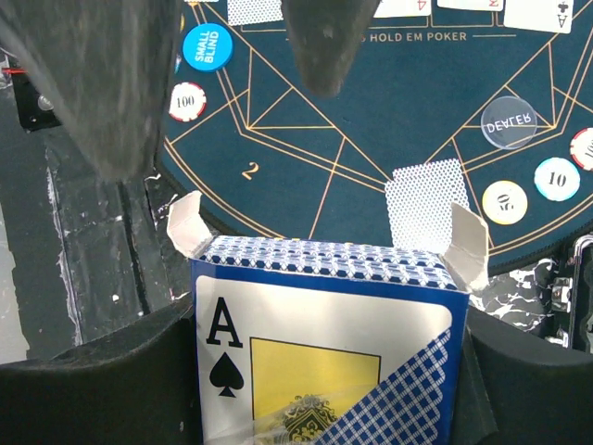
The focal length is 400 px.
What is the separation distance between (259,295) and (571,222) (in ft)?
1.174

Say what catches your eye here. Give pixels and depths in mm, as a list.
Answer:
- deck box (330,307): 87 mm
- chips (557,179): 348 mm
- dealer button (508,123): 360 mm

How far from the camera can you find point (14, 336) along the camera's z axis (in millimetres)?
403

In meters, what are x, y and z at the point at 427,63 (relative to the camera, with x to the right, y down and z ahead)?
(0.127, -0.153, 0.379)

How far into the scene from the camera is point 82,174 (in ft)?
1.380

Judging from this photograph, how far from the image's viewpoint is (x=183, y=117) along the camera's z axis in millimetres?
403

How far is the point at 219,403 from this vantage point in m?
0.100

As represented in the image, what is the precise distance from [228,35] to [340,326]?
39.0 cm

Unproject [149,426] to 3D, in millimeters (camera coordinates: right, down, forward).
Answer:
(-27, 38, 76)

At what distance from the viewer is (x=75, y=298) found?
40.2 cm

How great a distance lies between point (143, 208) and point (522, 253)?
14.19 inches

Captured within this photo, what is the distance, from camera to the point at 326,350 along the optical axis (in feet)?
0.291

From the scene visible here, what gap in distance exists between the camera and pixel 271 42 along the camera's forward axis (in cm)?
40.4

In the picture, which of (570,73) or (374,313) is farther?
(570,73)

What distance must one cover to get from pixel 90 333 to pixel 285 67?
31.9 cm

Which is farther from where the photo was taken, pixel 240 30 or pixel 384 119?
pixel 240 30

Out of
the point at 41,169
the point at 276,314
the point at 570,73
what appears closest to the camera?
the point at 276,314

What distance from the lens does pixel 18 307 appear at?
406 millimetres
